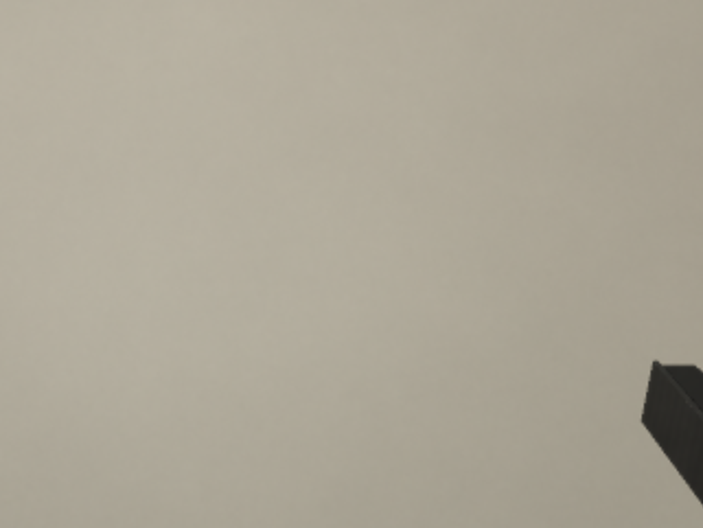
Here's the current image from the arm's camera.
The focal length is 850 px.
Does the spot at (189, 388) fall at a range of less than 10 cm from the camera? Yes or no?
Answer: no
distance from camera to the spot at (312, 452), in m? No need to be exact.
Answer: It's about 0.18 m away.
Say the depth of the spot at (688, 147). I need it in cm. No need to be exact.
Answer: Maybe 22 cm.
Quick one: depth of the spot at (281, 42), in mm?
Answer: 221 mm.
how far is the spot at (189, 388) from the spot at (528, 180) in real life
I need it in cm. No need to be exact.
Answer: That's roughly 9 cm.
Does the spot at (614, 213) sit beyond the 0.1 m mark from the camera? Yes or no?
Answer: yes
